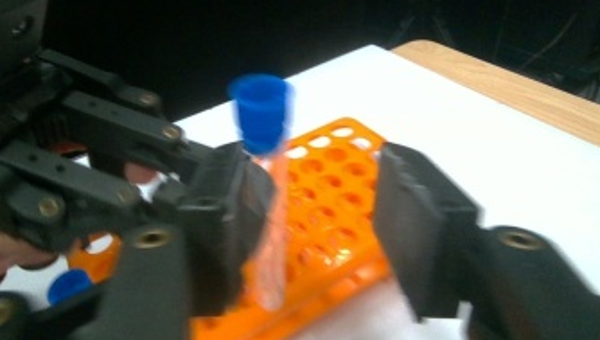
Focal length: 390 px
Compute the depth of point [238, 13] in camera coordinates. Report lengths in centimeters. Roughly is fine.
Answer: 105 cm
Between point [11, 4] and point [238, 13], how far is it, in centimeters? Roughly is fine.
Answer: 100 cm
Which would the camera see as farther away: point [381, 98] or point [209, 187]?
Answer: point [381, 98]
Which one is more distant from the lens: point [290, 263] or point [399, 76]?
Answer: point [399, 76]
